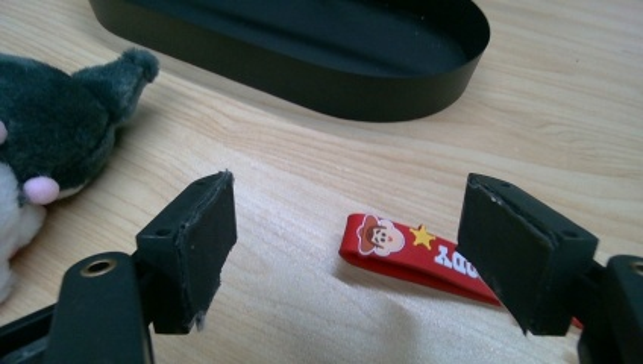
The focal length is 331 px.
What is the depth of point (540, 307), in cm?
6.7
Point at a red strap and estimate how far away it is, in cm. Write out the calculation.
Pixel: (402, 254)
Opposite edges: (418, 282), (431, 234)
Size in pixels = √((431 - 418)² + (282 - 234)²) = 50 px
True size ≈ 1.9 cm
Distance from the camera = focal length · true size / size in pixels = 331 · 1.9 / 50 = 12.6 cm
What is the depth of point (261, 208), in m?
0.143
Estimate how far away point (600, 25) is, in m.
0.290
